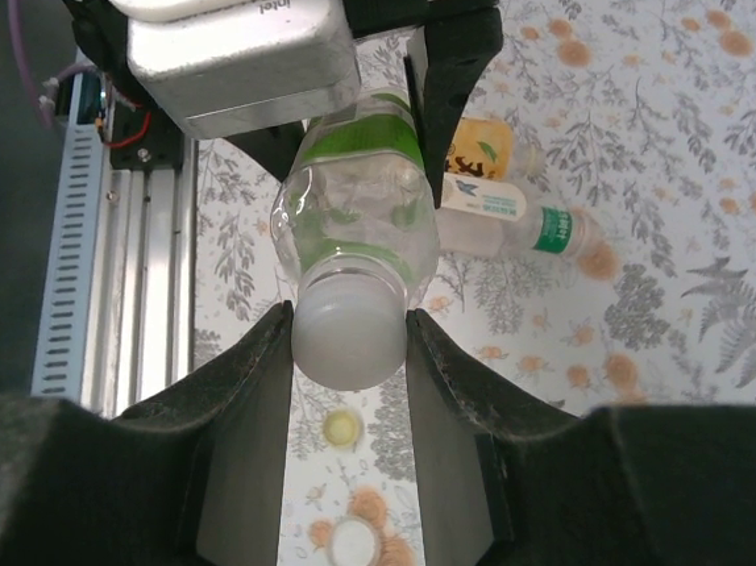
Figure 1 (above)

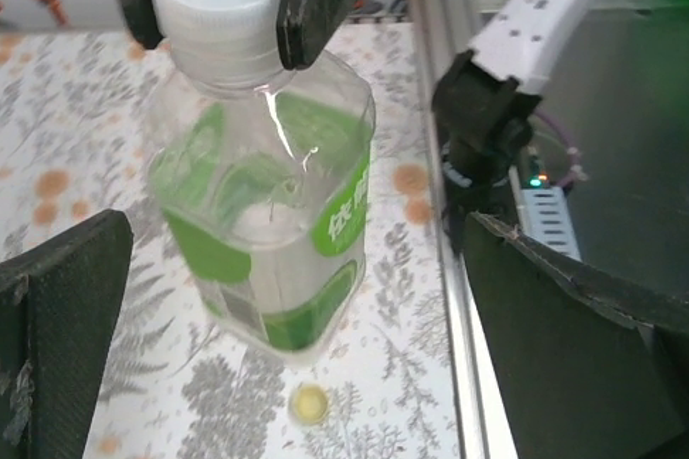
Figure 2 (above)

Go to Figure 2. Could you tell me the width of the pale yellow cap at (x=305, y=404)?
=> I'd put it at 1.3 inches.
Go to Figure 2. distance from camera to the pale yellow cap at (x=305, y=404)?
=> Maybe 18.5 inches.
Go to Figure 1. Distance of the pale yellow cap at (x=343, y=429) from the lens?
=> Looks like 16.8 inches.
